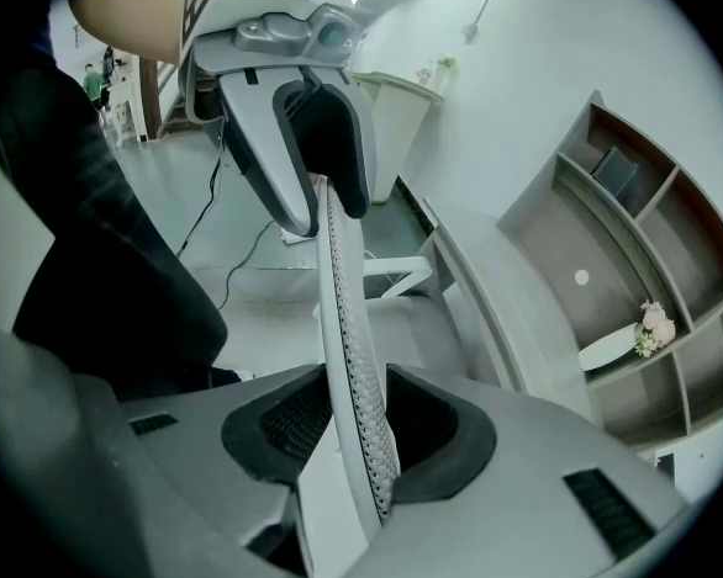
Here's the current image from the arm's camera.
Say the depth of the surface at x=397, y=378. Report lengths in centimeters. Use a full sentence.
From where the picture was taken, the surface at x=397, y=378 is about 9.7 centimeters away.
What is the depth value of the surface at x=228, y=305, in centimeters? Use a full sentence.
The surface at x=228, y=305 has a depth from the camera of 83.5 centimeters.
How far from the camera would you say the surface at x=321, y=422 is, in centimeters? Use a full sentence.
Seen from the camera, the surface at x=321, y=422 lies at a depth of 9.5 centimeters.
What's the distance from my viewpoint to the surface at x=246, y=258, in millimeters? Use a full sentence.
In camera coordinates, the surface at x=246, y=258 has a depth of 678 millimeters.
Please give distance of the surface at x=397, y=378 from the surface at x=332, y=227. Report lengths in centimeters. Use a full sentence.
The Euclidean distance from the surface at x=397, y=378 to the surface at x=332, y=227 measures 10.2 centimeters.
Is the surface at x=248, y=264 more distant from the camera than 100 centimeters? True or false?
False.
